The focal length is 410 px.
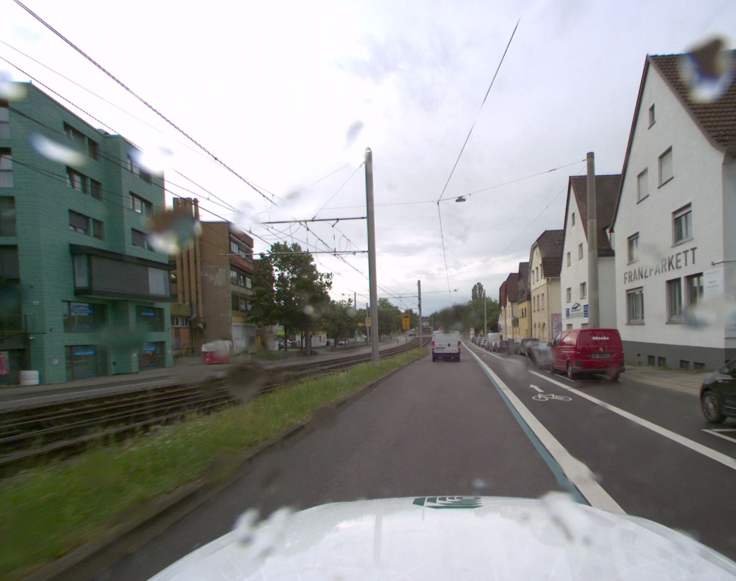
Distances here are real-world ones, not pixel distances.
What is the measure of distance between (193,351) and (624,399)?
5038cm

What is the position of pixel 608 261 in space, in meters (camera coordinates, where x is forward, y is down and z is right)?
(24.90, -1.99, 15.55)

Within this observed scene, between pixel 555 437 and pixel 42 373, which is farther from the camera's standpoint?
pixel 42 373

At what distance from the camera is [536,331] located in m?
47.5

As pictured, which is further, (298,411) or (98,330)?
(98,330)

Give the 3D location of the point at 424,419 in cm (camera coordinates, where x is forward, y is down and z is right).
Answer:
(782, 248, 113)

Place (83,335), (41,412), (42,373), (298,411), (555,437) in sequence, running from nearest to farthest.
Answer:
(555,437) → (298,411) → (41,412) → (42,373) → (83,335)

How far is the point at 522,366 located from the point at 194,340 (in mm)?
41555

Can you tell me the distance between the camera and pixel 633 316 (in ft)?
67.8

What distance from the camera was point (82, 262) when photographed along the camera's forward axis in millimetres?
32519

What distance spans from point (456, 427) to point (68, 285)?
32.6m

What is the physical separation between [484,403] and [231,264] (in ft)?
159

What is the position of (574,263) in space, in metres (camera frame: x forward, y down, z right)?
(30.51, -2.14, 16.18)

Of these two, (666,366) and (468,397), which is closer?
(468,397)

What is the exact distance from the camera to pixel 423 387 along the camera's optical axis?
1322 cm

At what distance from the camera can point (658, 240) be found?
1704 cm

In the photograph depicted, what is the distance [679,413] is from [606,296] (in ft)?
65.7

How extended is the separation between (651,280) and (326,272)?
51180 mm

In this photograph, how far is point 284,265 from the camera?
180ft

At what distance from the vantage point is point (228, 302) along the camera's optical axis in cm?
5266

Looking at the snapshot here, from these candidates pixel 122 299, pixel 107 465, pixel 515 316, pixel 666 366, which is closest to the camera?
pixel 107 465

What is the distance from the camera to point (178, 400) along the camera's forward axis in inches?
484

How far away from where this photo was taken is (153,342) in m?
39.3
